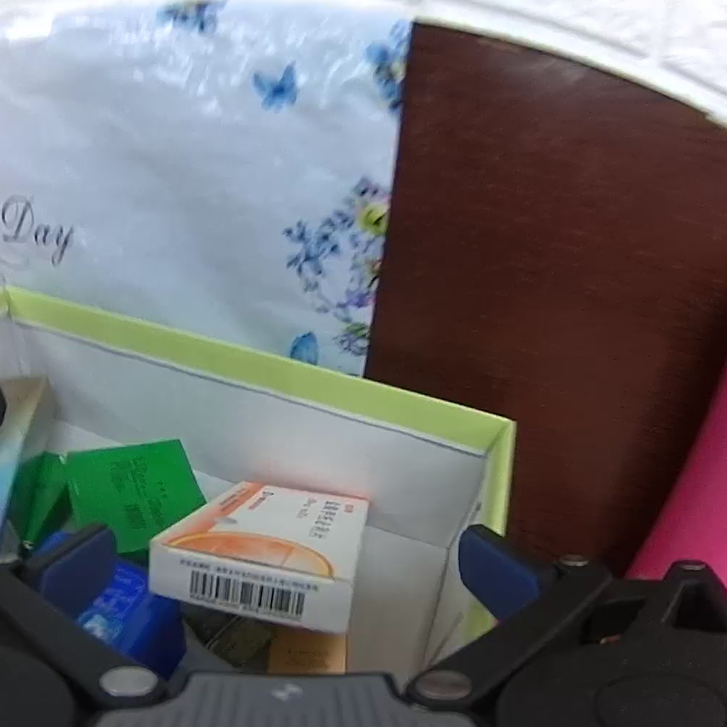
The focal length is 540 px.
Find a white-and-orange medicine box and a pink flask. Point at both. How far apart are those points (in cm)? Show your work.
White-and-orange medicine box: pixel (269, 553), depth ≈ 16.8 cm
Pink flask: pixel (723, 504), depth ≈ 15.9 cm
Offset across the image ≈ 18.1 cm
Depth offset = 16.8 − 15.9 = 0.9 cm
Total distance = √(offset across the image² + depth offset²) = √(18.1² + 0.9²) = 18.1 cm
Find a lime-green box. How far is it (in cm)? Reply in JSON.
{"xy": [430, 465], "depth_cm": 23.2}
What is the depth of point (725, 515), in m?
0.16
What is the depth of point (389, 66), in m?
0.17
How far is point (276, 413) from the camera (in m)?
0.25
